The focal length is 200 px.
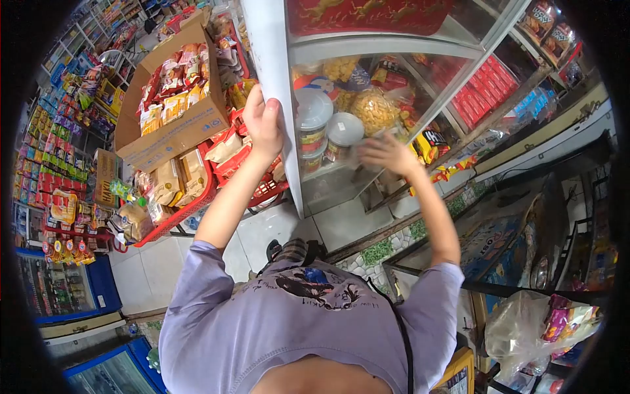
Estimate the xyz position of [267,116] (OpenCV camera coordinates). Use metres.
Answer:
(-0.054, -0.089, 0.196)

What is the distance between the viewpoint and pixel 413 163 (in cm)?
38.5

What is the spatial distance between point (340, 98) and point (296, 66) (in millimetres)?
145

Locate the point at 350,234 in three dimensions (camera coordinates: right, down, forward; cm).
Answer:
(20.6, 21.8, 125.8)

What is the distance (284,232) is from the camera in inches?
48.93

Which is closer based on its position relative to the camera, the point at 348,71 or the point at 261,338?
the point at 261,338

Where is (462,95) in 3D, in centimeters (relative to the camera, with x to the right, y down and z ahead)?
(33.9, -24.7, 33.4)

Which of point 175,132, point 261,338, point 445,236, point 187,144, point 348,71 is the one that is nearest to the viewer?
point 261,338

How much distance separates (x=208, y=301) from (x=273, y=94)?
250 millimetres

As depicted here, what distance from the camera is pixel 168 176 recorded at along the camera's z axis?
0.52 m

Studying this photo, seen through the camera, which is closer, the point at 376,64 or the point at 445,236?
the point at 445,236

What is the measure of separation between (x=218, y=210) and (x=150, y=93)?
626 millimetres

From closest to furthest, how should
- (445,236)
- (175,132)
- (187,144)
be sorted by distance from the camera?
(445,236)
(175,132)
(187,144)

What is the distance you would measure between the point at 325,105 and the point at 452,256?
34.0cm

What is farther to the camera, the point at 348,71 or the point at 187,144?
the point at 187,144

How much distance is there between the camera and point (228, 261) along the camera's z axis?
1.11m

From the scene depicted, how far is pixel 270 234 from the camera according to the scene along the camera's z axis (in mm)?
1257

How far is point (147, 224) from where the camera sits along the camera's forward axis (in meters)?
0.53

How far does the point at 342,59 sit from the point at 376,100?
126 millimetres

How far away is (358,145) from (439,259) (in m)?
0.28

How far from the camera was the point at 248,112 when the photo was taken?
0.21 metres

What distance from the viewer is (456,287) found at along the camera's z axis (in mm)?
234

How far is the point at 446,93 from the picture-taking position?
12.66 inches
